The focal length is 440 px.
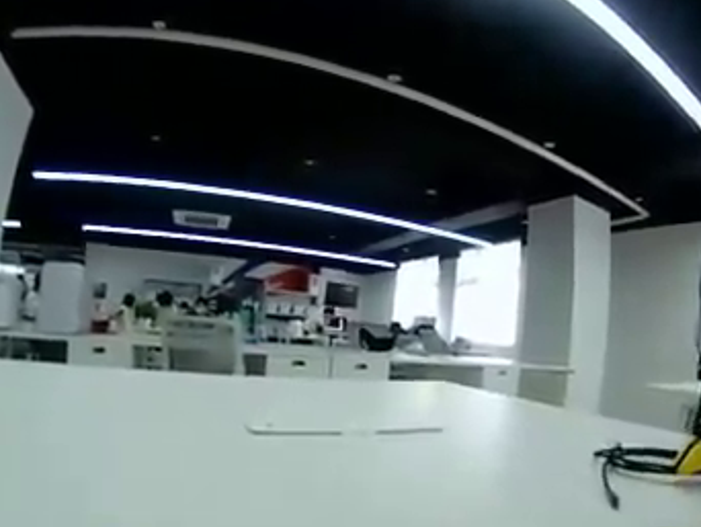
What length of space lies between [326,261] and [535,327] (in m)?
3.142

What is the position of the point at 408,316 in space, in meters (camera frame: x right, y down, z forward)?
(0.816, 0.741, 5.982)

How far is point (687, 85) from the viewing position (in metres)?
1.916

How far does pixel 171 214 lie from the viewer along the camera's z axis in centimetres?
577.5

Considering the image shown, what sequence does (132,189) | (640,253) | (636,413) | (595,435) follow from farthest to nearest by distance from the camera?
(132,189) > (640,253) > (636,413) > (595,435)

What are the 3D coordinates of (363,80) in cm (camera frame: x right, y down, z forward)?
(7.0, -130.1, 287.2)

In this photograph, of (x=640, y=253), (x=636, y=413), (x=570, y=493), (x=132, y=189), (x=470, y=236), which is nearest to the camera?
(x=570, y=493)

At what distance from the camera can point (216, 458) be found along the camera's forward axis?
0.402m

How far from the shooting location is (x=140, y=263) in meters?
5.778

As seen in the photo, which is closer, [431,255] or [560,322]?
[560,322]

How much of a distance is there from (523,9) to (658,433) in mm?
2483

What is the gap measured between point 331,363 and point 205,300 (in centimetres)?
370.0

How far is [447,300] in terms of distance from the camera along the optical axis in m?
5.933

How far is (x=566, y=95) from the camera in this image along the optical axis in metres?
2.860

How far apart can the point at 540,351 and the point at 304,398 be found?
4060mm

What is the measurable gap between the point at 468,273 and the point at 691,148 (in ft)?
11.925

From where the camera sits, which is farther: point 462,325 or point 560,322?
point 462,325

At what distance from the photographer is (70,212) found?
5.413 metres

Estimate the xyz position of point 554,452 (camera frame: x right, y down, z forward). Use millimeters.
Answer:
(278, 250, 499)

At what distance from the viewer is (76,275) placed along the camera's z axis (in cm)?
214.0

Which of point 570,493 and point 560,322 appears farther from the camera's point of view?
point 560,322

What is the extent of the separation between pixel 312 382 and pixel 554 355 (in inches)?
145.97

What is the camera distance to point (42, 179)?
172.48 inches
